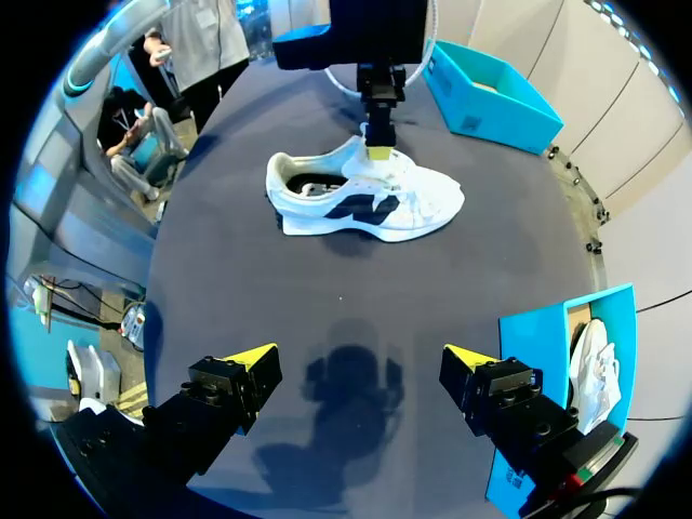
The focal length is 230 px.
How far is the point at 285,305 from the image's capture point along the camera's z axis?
30.9cm

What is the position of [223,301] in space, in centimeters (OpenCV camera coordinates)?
(-21.4, 5.5, 30.6)

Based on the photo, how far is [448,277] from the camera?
0.33 meters

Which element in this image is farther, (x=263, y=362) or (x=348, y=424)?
(x=348, y=424)

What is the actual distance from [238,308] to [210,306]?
0.182 feet

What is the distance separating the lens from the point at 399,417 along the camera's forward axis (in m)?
0.27

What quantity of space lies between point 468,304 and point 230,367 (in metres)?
0.33

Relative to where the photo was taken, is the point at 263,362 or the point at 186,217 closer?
the point at 263,362

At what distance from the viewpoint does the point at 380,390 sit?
27.7 cm

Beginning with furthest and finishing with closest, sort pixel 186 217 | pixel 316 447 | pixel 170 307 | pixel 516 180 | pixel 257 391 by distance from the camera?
pixel 516 180 > pixel 186 217 > pixel 170 307 > pixel 316 447 > pixel 257 391

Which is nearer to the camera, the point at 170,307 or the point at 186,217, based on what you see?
the point at 170,307

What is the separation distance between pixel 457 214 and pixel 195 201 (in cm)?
50.5

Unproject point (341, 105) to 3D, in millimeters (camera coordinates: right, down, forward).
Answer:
(-47, -385, 446)

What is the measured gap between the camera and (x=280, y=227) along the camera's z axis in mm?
344

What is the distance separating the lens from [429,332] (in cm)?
30.3

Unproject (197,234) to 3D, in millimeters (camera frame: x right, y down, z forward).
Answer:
(-301, -59, 338)

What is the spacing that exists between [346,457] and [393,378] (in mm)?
145

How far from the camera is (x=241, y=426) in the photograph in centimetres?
6.1

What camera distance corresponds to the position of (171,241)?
1.091ft

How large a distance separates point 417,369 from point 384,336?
68 mm

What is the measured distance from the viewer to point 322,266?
1.073ft

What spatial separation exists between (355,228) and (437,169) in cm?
20.5

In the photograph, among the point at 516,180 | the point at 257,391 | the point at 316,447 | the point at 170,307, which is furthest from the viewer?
the point at 516,180
